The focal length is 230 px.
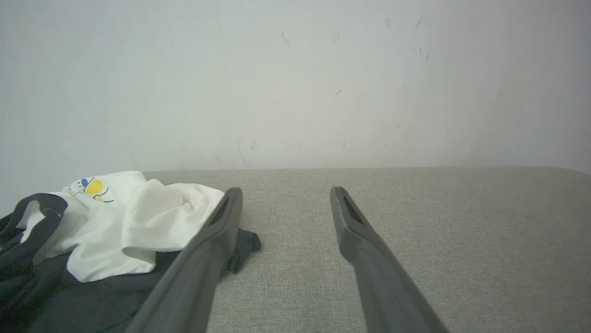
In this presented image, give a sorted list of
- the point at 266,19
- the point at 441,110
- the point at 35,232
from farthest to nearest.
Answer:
the point at 441,110 → the point at 266,19 → the point at 35,232

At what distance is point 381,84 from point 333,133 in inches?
5.90

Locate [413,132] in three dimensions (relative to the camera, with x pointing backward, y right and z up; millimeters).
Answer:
(-556, 295, 70)

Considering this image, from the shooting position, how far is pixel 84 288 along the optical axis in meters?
0.208

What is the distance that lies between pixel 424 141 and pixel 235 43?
49.4cm

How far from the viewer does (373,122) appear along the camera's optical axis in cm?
54.1

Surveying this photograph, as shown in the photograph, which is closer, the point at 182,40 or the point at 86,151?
the point at 182,40

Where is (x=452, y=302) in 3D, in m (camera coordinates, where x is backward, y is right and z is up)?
(-0.207, 0.149, -0.132)

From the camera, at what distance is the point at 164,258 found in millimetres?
232

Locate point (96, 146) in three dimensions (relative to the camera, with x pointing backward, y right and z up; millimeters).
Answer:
(-551, -484, 37)

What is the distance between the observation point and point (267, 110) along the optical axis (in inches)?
20.44

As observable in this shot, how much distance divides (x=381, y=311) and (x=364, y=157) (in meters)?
0.559

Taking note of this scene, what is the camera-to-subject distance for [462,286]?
0.722 ft

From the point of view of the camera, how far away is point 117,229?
9.45 inches

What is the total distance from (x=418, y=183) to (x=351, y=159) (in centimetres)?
21.7

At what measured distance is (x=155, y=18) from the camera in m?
0.417

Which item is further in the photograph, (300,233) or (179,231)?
(300,233)

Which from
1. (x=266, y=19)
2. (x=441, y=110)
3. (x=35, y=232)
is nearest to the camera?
(x=35, y=232)

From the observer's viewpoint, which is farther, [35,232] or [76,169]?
[76,169]

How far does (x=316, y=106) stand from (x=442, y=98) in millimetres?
286

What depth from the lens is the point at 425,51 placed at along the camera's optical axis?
1.506 feet

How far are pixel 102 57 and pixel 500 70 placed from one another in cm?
84.0

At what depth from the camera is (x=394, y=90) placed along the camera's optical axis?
50.1 cm
